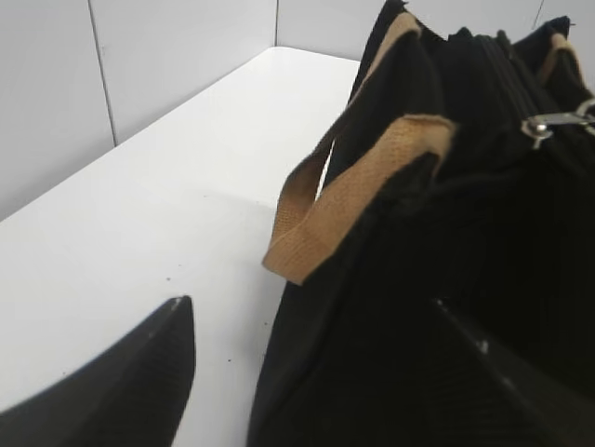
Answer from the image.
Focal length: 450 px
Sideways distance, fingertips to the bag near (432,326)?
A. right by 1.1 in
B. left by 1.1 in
A
